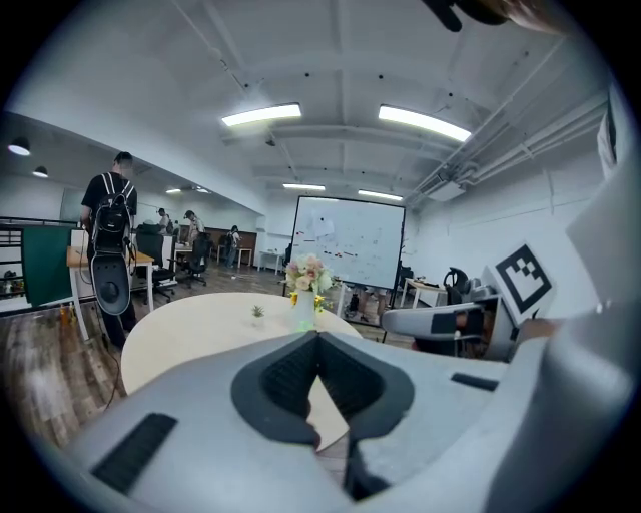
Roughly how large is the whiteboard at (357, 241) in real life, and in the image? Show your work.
True size ≈ 113.9 cm
Endpoints: (294, 232), (400, 248)
Apparent size = √((400 − 294)² + (248 − 232)²) = 107 px
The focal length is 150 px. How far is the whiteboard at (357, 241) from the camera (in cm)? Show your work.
Depth = focal length × true size ÷ apparent size = 150 × 113.9 ÷ 107 = 159.7 cm
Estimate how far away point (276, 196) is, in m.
4.873
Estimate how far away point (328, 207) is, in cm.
157.5
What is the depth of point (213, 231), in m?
4.368
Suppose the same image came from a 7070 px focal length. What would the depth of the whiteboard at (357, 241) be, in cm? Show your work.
Depth = focal length × true size ÷ apparent size = 7070 × 113.9 ÷ 107 = 7525.9 cm
